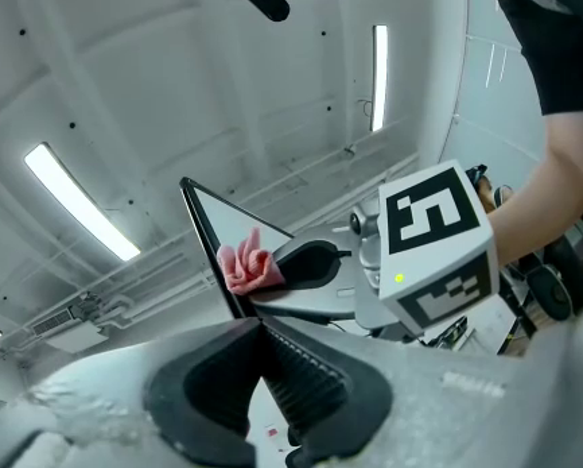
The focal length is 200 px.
Please tell me the depth of the cloth at (251, 262) as seen from the camera. In meters, please. Reply in plain English. Answer: Roughly 0.18 m from the viewpoint.
Give the depth of the spot at (73, 244) relative to the camera. In meters, please. Reply in plain English. Answer: 1.43 m or so.
Any idea how far the cloth at (251, 262) is from the spot at (160, 171)? In meters, please. Reply in plain English. Answer: It's about 2.27 m.
